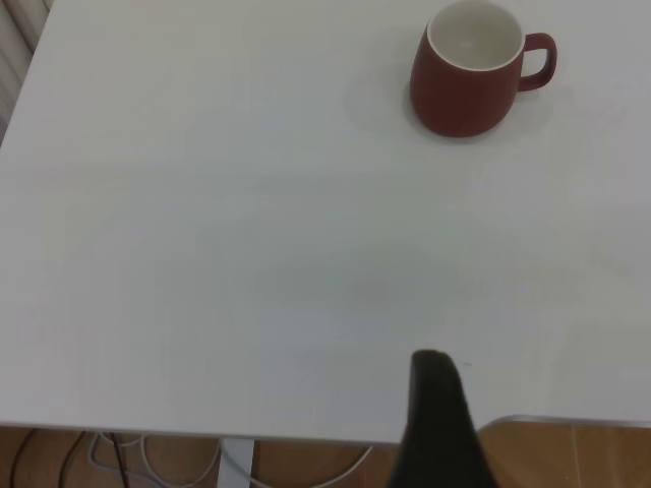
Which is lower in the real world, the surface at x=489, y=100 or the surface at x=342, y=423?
The surface at x=342, y=423 is lower.
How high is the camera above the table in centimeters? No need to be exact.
The camera is at 47 centimeters.
